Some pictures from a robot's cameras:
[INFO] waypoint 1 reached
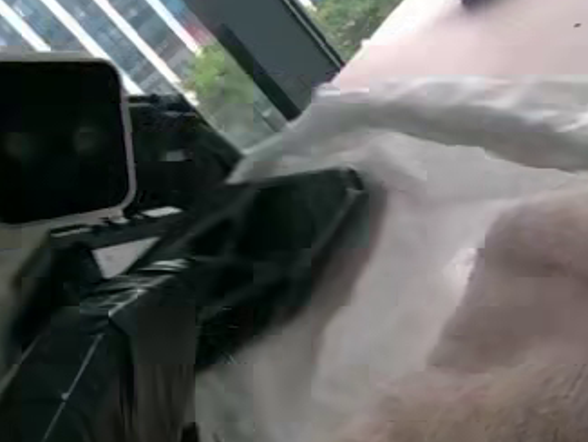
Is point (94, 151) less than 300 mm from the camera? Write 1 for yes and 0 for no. 1
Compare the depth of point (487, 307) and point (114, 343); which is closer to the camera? Point (114, 343).
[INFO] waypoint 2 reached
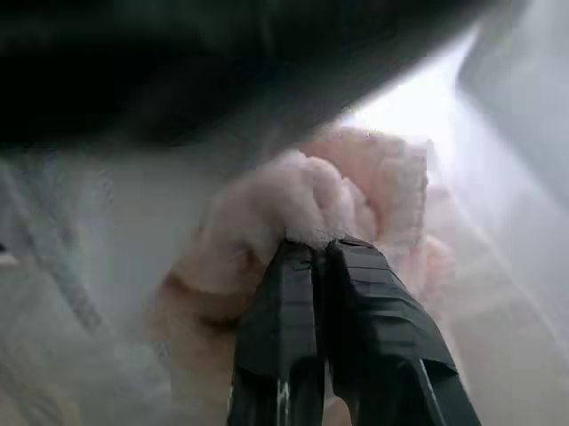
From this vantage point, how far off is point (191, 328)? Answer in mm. 97 mm.
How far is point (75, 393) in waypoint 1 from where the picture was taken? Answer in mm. 66 mm.
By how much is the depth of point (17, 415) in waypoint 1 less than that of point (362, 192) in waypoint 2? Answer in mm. 42 mm.
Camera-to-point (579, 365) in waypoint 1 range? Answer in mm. 102 mm.
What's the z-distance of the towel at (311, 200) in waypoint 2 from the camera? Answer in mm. 84 mm.
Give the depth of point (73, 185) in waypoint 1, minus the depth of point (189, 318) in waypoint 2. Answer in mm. 81 mm.
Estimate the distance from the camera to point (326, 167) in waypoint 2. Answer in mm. 90 mm.
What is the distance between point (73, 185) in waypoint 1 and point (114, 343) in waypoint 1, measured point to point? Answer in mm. 112 mm.
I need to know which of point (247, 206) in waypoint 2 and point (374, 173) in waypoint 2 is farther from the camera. Point (374, 173) in waypoint 2.
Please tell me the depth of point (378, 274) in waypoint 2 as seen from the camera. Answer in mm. 68 mm.
